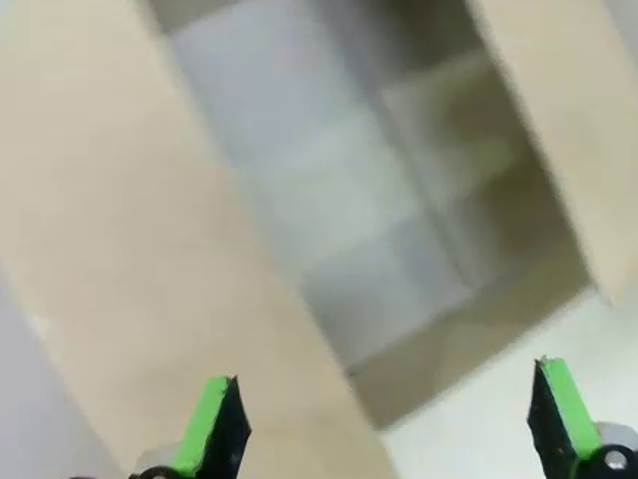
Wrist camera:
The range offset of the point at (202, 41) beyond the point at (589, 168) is 9.0 cm.
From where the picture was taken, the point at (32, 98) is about 18.2 cm away.
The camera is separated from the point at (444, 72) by 35.4 cm.
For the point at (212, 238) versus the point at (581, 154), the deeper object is the point at (581, 154).
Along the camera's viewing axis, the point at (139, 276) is 19.1 cm out.
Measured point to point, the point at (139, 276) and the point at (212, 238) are 3.6 cm apart.
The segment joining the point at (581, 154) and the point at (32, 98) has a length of 24.2 cm.
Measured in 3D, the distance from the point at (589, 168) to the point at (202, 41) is 24.3 cm.
